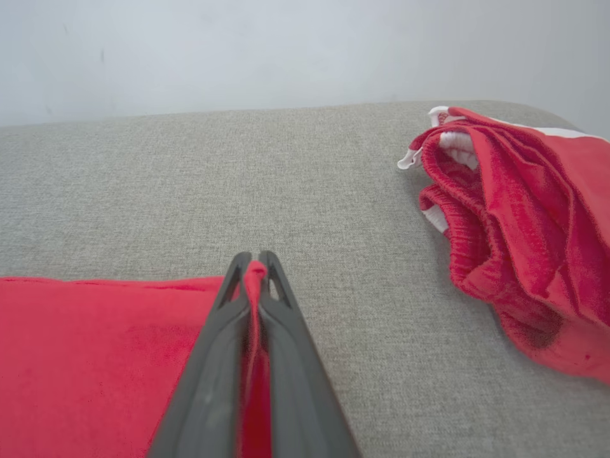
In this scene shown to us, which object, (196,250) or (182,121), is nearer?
(196,250)

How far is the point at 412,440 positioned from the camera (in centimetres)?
12.2

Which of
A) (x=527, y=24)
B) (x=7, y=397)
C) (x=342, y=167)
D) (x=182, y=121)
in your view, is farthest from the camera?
(x=527, y=24)

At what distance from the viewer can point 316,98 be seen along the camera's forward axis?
43.9 cm

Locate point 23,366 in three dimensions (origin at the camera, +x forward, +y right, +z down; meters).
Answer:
(0.115, -0.118, 0.058)

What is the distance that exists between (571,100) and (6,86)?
2.628ft

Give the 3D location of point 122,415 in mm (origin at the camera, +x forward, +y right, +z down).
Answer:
(112, -71, 73)

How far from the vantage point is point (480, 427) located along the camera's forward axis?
12.8cm

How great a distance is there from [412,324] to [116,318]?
134mm

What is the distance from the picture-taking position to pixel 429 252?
0.586 ft

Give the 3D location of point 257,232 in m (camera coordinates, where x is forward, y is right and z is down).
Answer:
(0.175, -0.027, 0.002)

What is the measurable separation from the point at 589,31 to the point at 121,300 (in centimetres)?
57.8

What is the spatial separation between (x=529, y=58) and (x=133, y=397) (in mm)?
549

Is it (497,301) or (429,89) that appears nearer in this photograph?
(497,301)

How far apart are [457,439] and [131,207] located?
19.6cm

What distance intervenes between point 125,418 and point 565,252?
0.18 m

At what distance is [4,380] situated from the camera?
0.366 ft

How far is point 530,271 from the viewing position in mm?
128

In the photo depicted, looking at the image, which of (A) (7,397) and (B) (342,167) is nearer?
(A) (7,397)

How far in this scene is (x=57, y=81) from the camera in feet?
1.25

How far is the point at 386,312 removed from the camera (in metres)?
0.15

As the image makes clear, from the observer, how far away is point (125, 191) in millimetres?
188

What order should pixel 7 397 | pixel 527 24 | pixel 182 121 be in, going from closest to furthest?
pixel 7 397
pixel 182 121
pixel 527 24
